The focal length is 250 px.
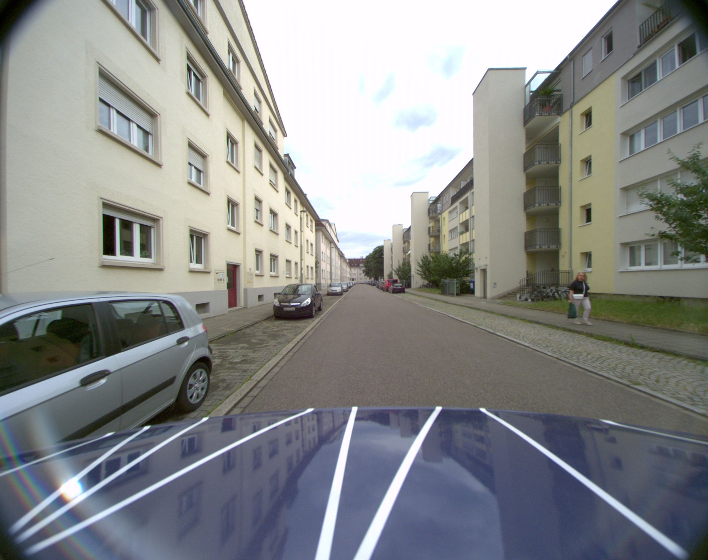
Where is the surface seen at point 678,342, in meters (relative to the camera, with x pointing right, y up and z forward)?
(7.75, -1.42, 5.97)

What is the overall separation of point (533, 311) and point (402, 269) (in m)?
41.9

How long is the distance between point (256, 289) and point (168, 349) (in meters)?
12.0

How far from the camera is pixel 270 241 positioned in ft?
54.2

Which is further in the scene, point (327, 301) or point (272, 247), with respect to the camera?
point (327, 301)

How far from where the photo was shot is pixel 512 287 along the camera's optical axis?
1751 centimetres

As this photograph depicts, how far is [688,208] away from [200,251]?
15.6 meters

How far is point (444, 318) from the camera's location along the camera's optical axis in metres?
11.2

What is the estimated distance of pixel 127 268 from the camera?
656cm

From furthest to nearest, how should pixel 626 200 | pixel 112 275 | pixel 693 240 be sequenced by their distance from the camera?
pixel 626 200, pixel 693 240, pixel 112 275

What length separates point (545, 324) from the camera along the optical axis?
8637 millimetres

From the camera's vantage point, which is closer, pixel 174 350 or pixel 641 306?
pixel 174 350

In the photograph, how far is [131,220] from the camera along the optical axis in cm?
665

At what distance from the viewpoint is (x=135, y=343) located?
9.06 feet

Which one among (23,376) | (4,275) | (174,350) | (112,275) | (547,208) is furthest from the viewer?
(547,208)

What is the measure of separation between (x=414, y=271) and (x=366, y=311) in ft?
98.9

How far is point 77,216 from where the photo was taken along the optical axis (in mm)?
5237

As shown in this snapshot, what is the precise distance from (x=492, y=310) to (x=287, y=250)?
51.8ft

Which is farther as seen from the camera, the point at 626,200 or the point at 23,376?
the point at 626,200

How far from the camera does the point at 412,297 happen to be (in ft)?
80.8

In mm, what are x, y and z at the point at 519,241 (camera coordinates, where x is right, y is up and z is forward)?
(11516, 2913, 17450)

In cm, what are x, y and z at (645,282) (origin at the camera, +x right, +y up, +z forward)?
(1339, 0, 1149)

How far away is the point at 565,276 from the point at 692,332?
11126mm
